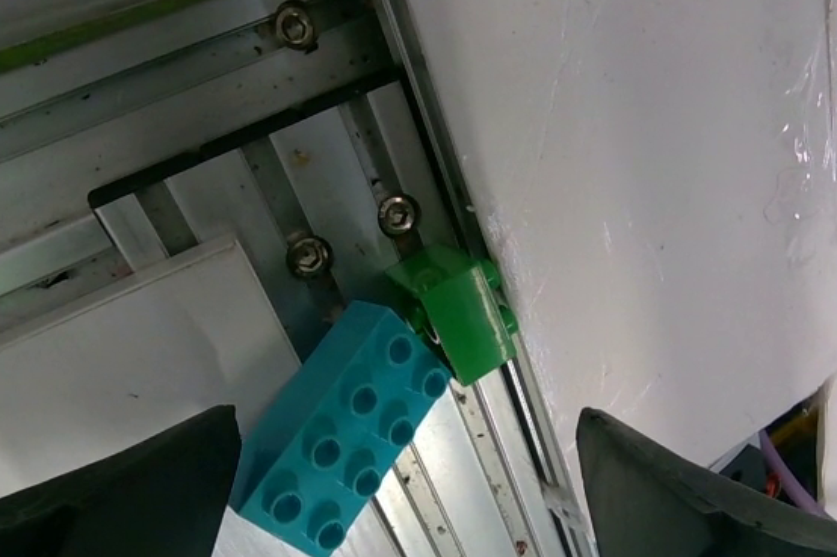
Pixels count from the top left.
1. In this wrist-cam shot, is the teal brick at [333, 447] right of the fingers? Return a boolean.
false
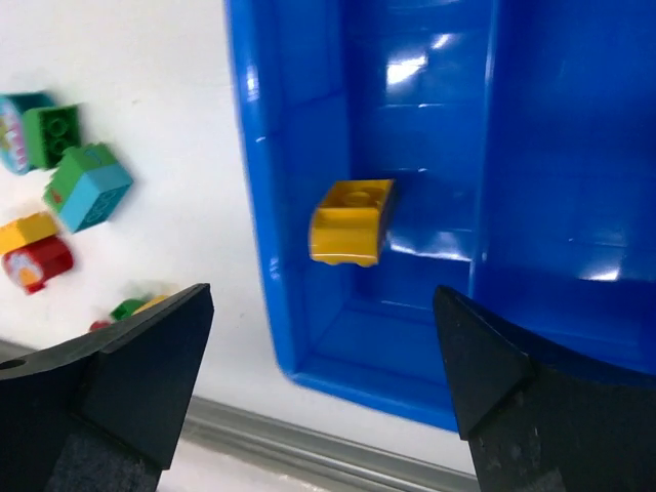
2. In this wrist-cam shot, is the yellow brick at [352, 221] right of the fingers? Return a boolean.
true
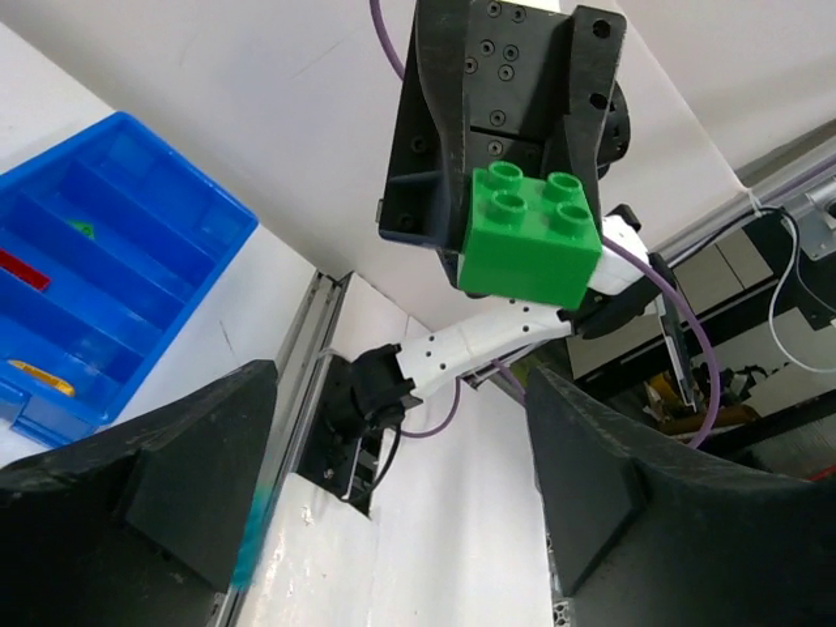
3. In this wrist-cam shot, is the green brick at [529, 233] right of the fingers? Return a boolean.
true
